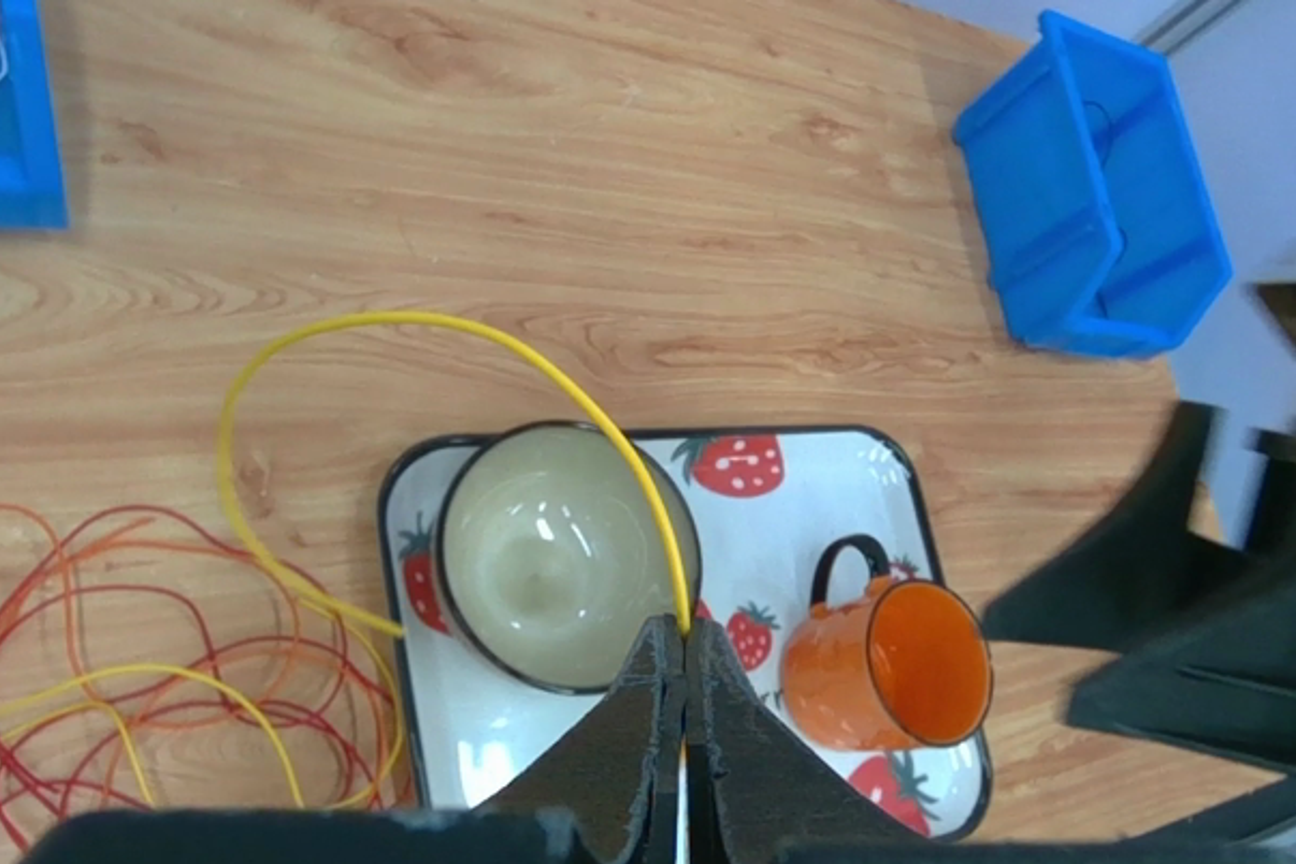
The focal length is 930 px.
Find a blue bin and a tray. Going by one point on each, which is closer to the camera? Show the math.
Blue bin: at (1086, 181), depth ≈ 67.0 cm
Tray: at (819, 482), depth ≈ 59.9 cm
Comparison: 59.9 < 67.0
Answer: tray
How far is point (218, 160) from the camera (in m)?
0.466
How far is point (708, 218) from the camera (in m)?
0.620
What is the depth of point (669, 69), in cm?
64.1
